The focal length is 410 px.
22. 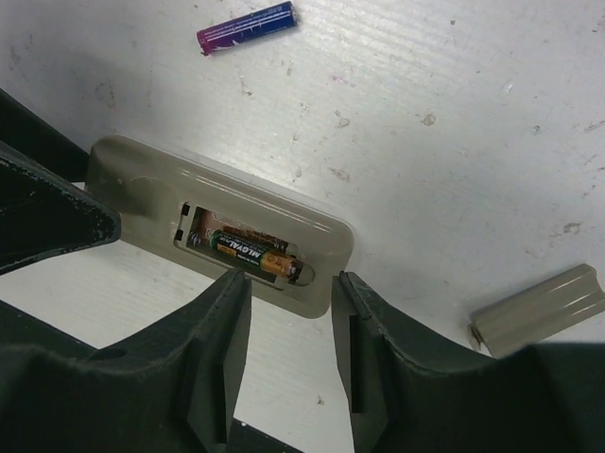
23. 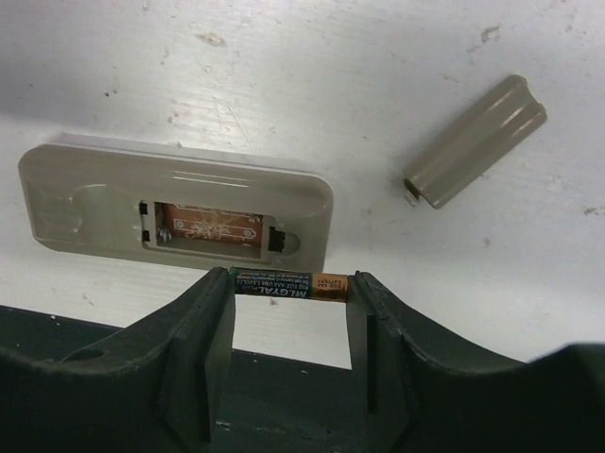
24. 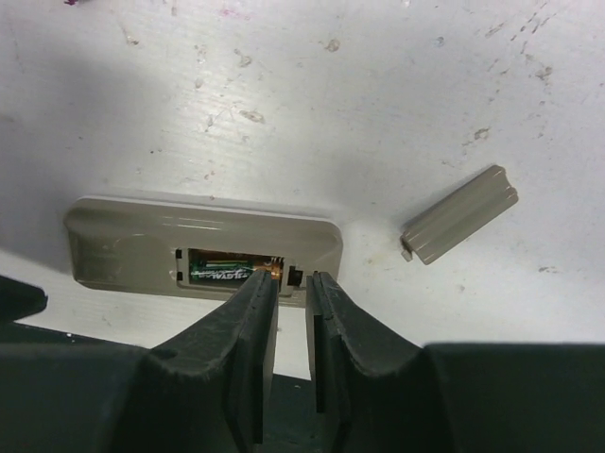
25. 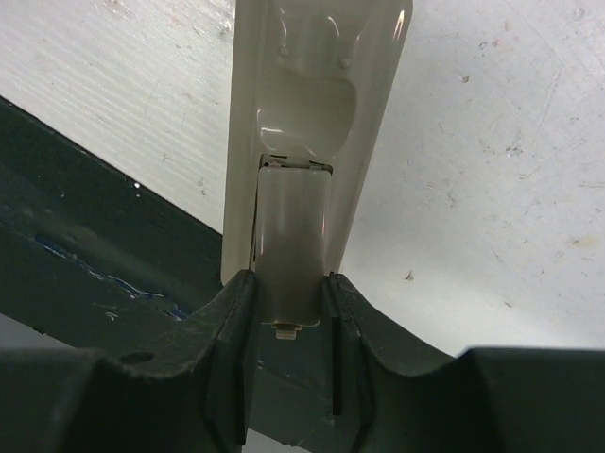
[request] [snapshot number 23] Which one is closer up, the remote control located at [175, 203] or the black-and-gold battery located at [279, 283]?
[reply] I'd say the black-and-gold battery.
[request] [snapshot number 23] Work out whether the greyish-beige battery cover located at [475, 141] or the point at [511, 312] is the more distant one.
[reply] The point at [511, 312] is the more distant one.
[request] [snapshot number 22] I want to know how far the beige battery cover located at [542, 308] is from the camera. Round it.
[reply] Maybe 18 cm.
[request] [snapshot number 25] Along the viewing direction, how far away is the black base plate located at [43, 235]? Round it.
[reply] The camera is 19 cm from the black base plate located at [43, 235].
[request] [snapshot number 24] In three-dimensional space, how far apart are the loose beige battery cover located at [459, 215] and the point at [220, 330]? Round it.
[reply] About 15 cm apart.
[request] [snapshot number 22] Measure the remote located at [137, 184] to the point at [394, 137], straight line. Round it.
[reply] roughly 12 cm
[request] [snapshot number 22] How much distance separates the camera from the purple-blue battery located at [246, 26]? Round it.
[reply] 17 cm, roughly.
